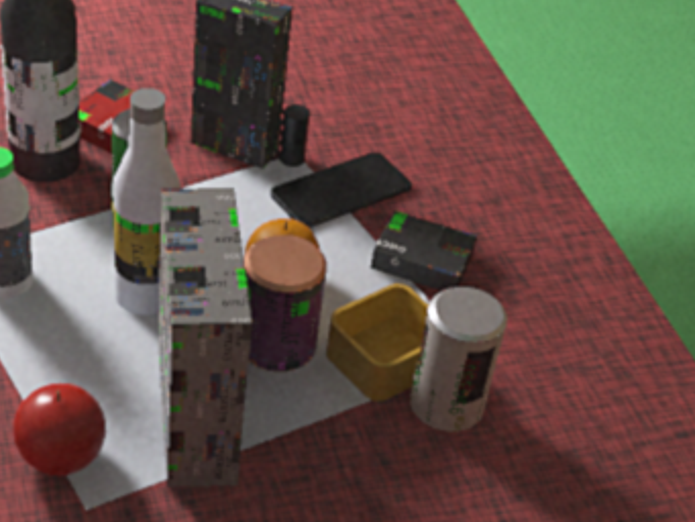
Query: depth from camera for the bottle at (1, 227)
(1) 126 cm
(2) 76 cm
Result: (1)
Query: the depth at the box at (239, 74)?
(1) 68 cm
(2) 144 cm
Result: (2)
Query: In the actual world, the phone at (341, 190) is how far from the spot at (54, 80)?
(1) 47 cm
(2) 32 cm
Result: (2)
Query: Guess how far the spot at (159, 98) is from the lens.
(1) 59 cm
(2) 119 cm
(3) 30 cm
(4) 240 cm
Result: (2)
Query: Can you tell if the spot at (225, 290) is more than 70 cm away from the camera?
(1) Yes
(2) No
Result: (1)
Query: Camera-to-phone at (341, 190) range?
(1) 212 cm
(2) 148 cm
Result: (2)
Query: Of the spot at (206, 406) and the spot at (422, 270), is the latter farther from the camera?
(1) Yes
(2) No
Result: (1)
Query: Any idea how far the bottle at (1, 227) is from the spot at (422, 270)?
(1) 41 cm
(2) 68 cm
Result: (1)
